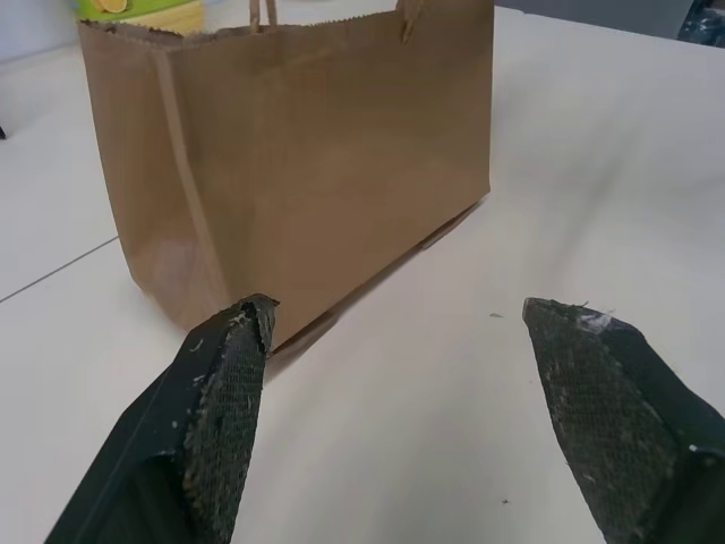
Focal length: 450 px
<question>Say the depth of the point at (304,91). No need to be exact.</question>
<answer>17 centimetres</answer>
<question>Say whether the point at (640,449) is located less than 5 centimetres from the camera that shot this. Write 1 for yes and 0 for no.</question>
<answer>0</answer>
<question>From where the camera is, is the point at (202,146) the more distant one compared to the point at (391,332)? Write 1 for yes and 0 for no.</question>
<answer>0</answer>
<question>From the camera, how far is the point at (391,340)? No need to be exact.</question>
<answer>23 centimetres</answer>
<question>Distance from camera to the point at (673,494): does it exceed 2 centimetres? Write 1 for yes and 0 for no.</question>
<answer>1</answer>
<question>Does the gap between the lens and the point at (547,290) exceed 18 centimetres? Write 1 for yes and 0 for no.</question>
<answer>1</answer>
